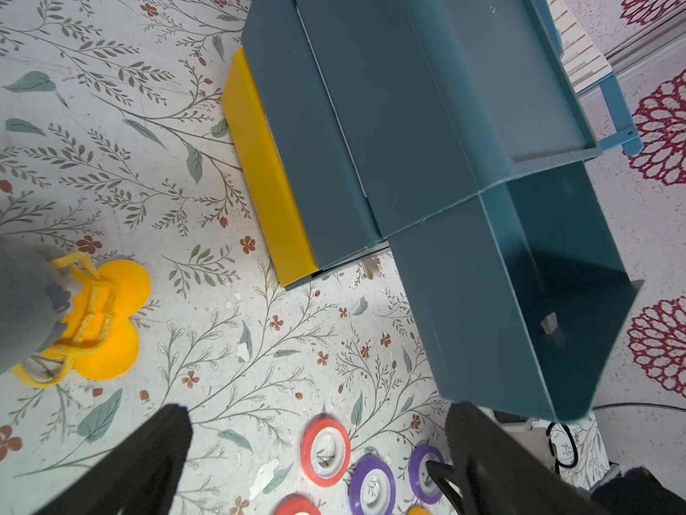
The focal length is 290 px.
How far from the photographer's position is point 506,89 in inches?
6.23

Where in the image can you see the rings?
(326, 449)

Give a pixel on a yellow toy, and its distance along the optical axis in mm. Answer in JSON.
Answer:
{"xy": [99, 321], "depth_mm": 196}

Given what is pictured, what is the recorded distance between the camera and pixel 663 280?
1.965 feet

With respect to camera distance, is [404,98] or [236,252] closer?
[404,98]

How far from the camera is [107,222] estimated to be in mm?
221

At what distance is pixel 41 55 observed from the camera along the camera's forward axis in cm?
22.1

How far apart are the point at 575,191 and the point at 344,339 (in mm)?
246

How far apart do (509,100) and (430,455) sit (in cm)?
35.1

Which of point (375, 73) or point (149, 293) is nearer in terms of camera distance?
point (375, 73)

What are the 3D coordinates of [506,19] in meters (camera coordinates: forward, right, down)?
(0.199, 0.109, -0.149)

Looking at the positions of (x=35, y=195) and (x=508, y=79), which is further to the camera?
(x=35, y=195)

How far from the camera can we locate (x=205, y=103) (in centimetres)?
29.9

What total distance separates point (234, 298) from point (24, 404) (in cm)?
14.8

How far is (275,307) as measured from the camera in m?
0.285

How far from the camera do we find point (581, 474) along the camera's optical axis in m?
0.550

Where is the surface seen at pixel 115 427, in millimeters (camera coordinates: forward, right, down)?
(194, -160, 113)

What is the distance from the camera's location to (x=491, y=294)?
0.444 ft

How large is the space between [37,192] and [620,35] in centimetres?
97.0
